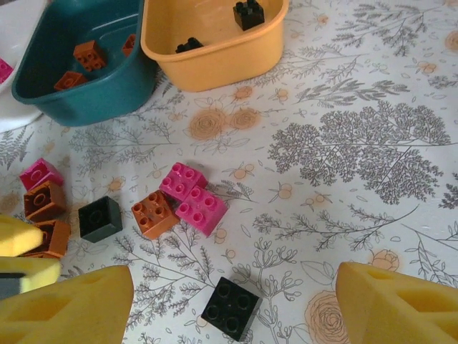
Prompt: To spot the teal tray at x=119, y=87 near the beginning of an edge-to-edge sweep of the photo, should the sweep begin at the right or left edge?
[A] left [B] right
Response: [A]

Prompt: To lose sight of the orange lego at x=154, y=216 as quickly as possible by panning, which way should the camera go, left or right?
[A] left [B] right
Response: [B]

